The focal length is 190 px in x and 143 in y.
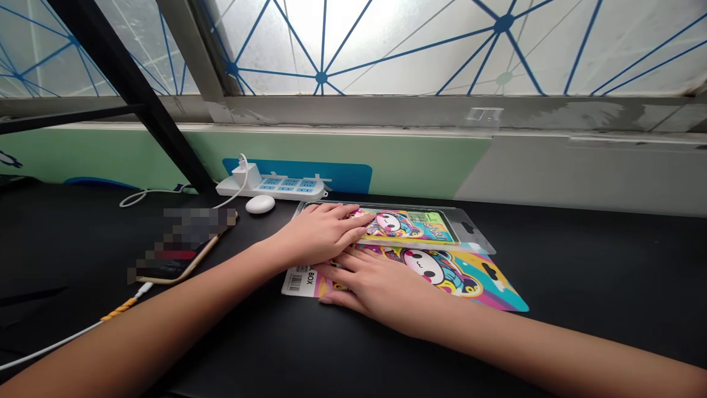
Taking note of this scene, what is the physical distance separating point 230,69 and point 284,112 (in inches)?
5.14

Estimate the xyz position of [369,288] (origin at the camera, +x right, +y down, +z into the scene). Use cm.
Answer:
(1.5, 12.6, 21.2)

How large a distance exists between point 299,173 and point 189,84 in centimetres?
36.6

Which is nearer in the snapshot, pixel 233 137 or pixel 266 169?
pixel 233 137

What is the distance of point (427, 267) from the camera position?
290 mm

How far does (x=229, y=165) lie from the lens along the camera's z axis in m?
0.411

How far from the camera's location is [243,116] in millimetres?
382

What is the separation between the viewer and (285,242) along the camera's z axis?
22.0 cm

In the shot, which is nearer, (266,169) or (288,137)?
(288,137)

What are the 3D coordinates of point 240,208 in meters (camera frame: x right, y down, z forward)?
(-0.224, 0.024, 0.354)

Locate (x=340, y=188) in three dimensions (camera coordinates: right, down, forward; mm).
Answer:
(-33, -35, 457)

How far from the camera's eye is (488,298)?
0.261m

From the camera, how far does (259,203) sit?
0.352 m

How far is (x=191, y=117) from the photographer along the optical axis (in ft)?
1.390

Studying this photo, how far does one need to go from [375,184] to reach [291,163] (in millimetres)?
201

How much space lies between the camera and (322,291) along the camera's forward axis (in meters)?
0.245

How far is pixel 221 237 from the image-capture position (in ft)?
0.988

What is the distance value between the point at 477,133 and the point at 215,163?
1.759 ft

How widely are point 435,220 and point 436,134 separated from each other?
0.194 metres

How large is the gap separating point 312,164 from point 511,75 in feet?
1.278
